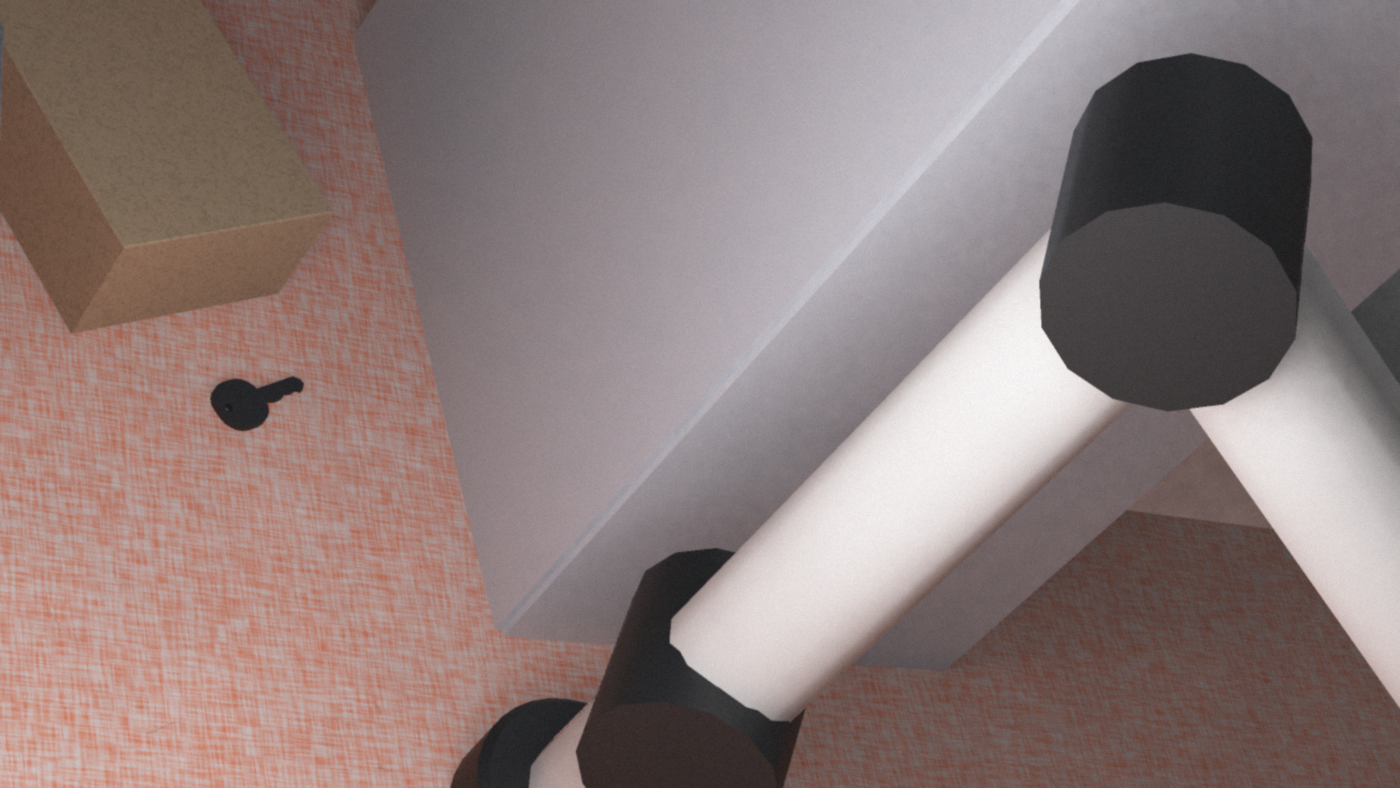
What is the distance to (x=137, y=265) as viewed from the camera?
1.15 metres

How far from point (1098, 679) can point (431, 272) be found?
42.7 cm

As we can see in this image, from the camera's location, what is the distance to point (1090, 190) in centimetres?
84.0

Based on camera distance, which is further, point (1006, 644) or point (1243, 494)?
point (1006, 644)

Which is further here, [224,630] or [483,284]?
[483,284]

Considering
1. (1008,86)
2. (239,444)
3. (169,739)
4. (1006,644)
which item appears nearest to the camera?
(1008,86)

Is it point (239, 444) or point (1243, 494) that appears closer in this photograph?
point (239, 444)

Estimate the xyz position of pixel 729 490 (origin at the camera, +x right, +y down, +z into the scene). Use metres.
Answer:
(0.013, 0.042, 1.145)

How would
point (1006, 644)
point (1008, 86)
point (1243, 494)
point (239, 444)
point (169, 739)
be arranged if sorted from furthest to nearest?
point (1006, 644), point (1243, 494), point (239, 444), point (169, 739), point (1008, 86)

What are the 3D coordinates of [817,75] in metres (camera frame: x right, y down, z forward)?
(0.047, -0.128, 1.045)

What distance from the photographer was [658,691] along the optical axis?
1013mm

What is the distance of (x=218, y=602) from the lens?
3.694 ft

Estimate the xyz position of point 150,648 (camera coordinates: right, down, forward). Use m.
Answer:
(-0.230, 0.107, 1.093)

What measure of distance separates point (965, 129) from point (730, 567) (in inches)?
7.56

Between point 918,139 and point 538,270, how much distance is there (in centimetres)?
27.5

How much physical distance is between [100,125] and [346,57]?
0.794 ft

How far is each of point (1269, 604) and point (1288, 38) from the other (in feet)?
2.07

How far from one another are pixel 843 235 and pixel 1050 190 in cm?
8.3

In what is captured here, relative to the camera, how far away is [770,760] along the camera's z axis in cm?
101.6

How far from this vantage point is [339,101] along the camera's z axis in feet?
4.47

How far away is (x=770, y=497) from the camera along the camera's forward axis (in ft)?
3.80

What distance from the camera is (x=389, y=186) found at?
4.409ft

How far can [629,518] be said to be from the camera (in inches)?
45.01
